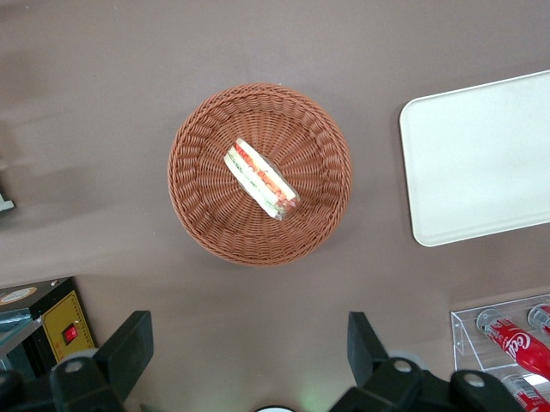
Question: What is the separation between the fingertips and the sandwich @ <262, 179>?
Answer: 345 millimeters

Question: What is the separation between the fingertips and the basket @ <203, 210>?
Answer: 436 millimeters

